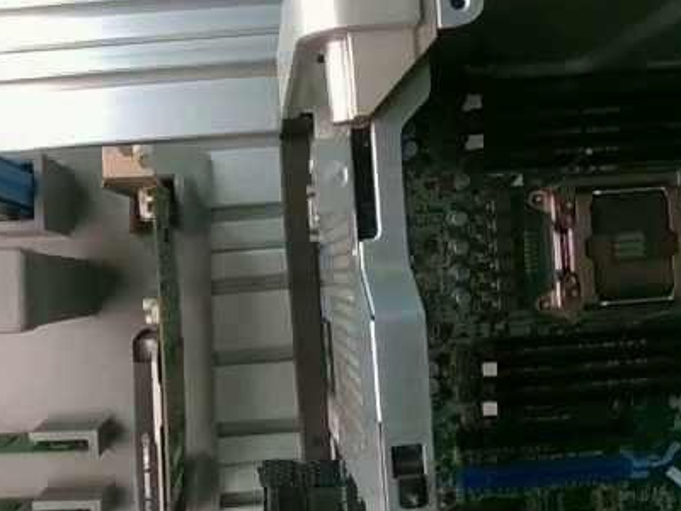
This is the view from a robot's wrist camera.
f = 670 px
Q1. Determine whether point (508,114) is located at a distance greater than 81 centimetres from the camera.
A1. no

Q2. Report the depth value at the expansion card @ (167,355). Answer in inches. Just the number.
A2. 11.4

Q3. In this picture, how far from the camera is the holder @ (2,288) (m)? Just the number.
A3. 0.215

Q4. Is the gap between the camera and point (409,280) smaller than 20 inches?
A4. yes

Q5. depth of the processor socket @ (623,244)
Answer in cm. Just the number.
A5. 37.3

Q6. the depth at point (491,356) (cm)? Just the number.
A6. 35.5

